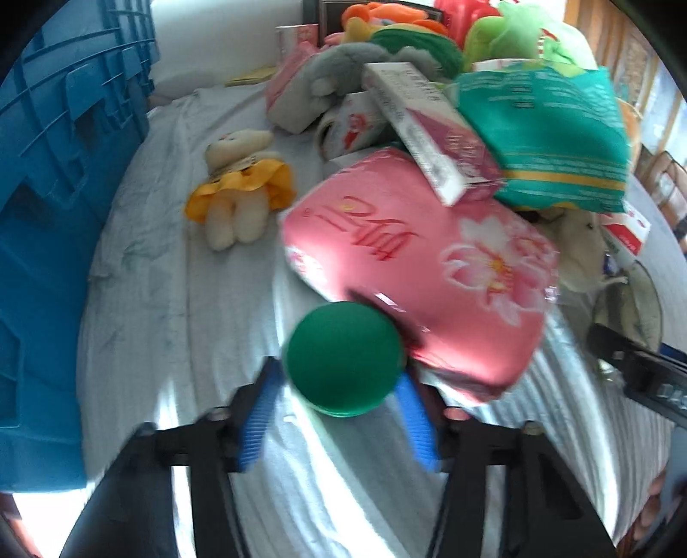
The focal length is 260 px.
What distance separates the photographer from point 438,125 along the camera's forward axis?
10.6 centimetres

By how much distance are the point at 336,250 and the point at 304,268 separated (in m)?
0.022

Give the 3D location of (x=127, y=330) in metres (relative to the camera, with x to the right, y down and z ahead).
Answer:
(-0.155, 0.027, 0.148)

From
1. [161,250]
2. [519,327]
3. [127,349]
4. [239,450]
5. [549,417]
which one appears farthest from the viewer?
[161,250]

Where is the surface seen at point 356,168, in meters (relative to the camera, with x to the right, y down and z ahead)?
(0.009, -0.069, 0.133)

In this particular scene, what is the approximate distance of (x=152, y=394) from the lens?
129 millimetres

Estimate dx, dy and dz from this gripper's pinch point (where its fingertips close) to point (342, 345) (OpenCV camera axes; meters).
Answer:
(0.002, -0.016, -0.032)

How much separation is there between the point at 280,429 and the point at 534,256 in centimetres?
15.6

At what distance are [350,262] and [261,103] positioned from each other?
35.0 centimetres

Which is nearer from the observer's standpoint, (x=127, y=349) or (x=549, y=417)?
(x=549, y=417)

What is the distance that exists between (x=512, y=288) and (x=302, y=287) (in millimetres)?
114

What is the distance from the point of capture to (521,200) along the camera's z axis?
112 millimetres

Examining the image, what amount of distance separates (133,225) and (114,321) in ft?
0.343

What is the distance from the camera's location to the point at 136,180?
23.7 centimetres

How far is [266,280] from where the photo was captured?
0.164 metres

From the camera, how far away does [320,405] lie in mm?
91

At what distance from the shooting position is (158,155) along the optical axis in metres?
0.260

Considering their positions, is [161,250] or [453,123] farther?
[161,250]

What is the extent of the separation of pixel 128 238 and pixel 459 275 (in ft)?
0.883

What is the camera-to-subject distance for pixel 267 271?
0.167m

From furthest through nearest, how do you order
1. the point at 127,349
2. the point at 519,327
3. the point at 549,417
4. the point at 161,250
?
1. the point at 161,250
2. the point at 127,349
3. the point at 549,417
4. the point at 519,327

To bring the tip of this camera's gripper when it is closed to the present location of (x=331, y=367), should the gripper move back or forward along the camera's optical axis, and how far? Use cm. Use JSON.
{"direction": "back", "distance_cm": 3.5}

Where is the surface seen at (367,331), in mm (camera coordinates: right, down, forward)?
(11, 14, 100)

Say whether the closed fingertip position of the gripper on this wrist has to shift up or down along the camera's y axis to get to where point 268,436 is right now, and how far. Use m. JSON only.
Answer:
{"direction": "down", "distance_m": 0.040}

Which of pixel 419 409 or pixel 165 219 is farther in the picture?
pixel 165 219

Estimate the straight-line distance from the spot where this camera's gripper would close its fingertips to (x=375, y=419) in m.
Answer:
0.036

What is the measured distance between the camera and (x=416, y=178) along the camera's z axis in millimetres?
124
